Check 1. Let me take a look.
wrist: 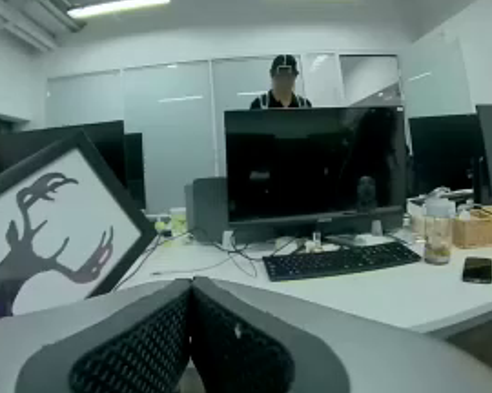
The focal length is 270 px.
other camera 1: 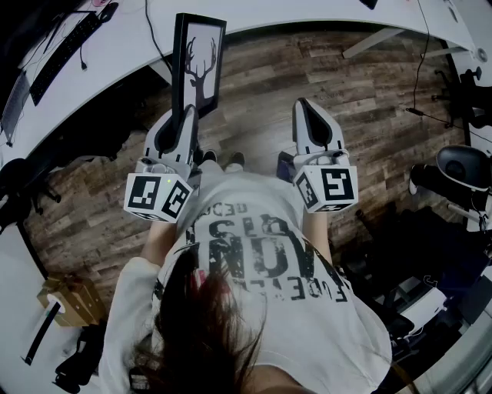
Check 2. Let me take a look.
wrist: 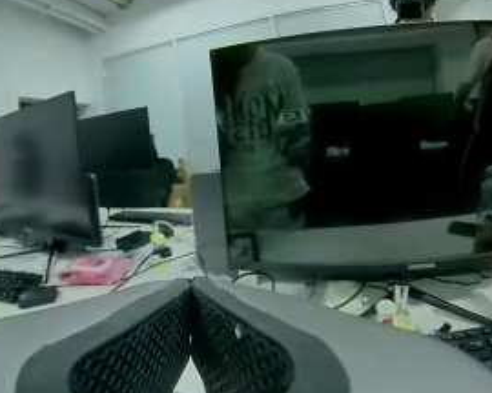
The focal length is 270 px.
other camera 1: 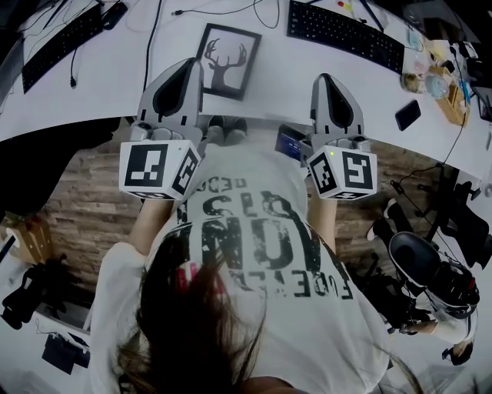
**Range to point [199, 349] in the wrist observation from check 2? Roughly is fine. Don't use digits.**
eleven centimetres

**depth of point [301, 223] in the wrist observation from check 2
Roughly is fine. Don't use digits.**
forty-three centimetres

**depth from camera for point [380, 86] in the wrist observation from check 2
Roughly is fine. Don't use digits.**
thirty-six centimetres

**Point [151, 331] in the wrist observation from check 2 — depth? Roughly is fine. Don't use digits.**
eight centimetres

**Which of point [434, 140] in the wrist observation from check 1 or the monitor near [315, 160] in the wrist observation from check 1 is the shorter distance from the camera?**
the monitor near [315, 160] in the wrist observation from check 1

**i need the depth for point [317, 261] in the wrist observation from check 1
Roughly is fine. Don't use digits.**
seventy-seven centimetres

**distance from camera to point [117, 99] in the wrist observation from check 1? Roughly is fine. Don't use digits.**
three hundred twenty-six centimetres

